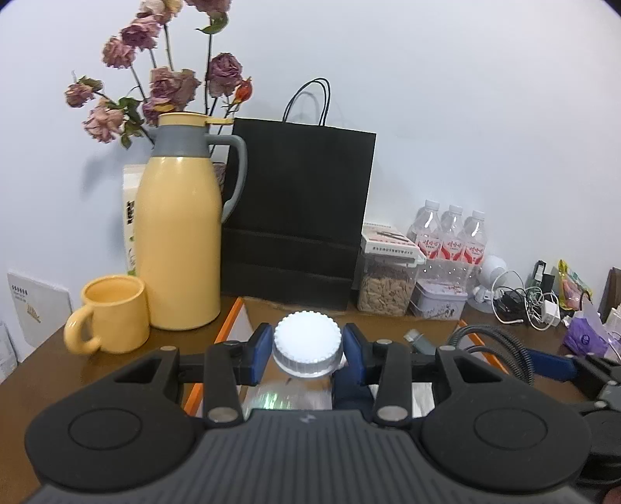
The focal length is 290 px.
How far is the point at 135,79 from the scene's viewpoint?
503mm

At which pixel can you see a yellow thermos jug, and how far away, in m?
(181, 237), 0.363 m

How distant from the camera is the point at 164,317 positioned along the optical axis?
0.381 meters

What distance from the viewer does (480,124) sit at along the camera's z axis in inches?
21.26

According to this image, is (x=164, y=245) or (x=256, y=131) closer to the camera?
(x=164, y=245)

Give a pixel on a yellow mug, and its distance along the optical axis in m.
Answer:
[113, 314], 0.298 m

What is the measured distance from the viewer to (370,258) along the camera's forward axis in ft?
1.650

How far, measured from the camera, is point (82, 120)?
20.73 inches

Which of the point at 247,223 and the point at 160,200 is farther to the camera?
the point at 247,223

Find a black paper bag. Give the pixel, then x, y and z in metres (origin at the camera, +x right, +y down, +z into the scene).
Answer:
(299, 217), at (-0.017, -0.072, 0.503)

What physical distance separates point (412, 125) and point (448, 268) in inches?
12.72

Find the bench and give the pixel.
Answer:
(51,368)

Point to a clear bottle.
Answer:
[303,392]

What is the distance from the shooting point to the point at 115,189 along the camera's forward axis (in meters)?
0.585

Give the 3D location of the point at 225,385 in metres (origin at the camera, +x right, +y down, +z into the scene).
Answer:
(-0.023, 0.035, 0.072)

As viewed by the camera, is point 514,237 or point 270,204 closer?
point 270,204

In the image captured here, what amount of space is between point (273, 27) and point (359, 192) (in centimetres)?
42.4

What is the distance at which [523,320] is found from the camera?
22.03 inches

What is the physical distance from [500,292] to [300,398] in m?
0.658

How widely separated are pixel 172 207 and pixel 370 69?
19.14 inches

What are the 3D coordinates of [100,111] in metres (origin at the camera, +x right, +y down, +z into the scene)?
(-0.328, -0.232, 0.324)

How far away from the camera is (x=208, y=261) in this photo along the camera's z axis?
406mm
